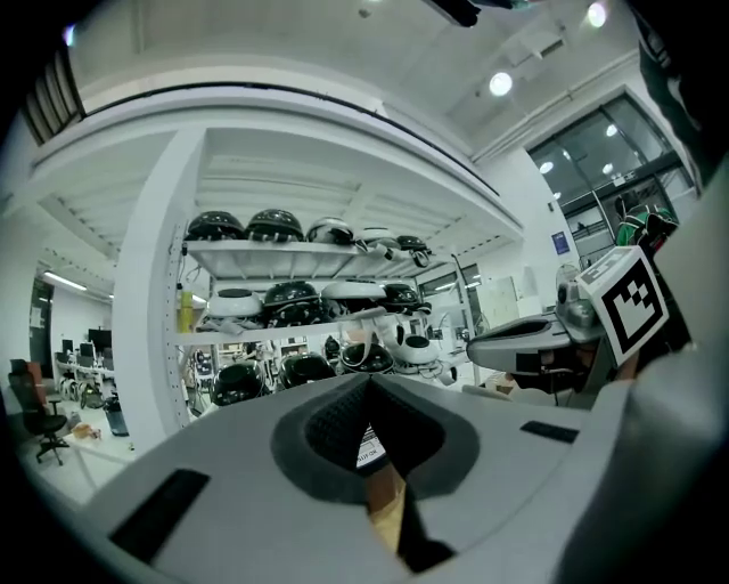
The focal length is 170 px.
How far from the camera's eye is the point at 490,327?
351.8cm

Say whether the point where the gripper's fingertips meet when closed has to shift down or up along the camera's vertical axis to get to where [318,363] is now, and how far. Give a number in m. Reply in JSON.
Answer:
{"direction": "down", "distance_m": 0.363}

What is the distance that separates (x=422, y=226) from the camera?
9.299 feet

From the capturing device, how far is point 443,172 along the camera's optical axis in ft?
5.37

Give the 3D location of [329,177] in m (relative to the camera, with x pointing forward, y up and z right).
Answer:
(1.586, 1.159, -0.387)

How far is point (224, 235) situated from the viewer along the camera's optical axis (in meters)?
0.65

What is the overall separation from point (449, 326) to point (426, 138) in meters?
4.68

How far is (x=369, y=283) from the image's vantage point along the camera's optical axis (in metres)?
0.93

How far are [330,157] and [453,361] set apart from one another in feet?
5.86

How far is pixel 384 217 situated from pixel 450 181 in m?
1.06

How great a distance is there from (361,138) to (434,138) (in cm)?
307.1

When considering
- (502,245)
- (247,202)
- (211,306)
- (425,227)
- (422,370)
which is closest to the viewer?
(211,306)

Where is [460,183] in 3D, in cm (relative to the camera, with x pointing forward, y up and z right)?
(180.4, 132.7, 117.2)

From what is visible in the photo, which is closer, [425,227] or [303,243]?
[303,243]

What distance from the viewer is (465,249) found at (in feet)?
13.55

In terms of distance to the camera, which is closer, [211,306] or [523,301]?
[211,306]

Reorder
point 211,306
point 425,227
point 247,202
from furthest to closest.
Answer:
point 425,227 → point 247,202 → point 211,306

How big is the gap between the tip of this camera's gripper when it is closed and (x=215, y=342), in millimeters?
795

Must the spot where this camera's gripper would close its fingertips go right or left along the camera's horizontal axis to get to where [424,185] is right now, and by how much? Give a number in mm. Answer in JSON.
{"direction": "right", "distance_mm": 558}

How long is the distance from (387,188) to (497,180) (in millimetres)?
3839

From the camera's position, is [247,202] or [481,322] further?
[481,322]

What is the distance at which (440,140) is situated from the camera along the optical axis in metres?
3.00

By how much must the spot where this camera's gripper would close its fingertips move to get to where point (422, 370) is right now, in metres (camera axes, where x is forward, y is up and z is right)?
(0.921, -0.474, 0.348)

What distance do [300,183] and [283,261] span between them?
110.6cm

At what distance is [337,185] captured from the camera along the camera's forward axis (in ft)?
5.61

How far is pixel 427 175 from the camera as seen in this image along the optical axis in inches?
56.26

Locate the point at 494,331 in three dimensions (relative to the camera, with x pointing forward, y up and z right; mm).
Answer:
(173, -50, 151)
